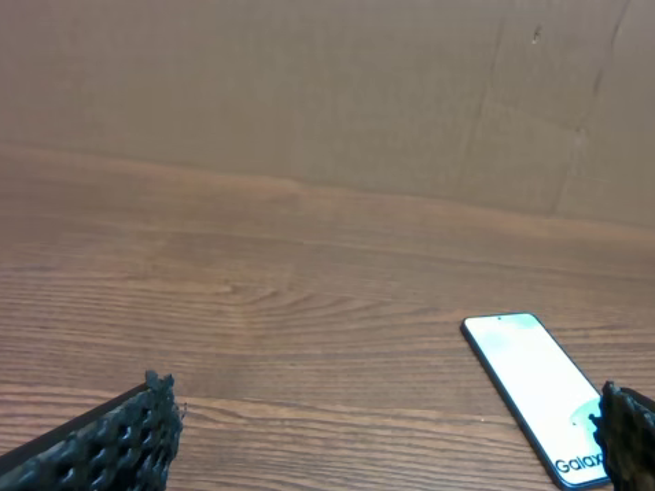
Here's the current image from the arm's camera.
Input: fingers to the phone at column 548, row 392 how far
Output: 0.275 m
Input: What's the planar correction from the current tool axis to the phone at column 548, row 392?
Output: 0.117 m right, then 0.172 m down
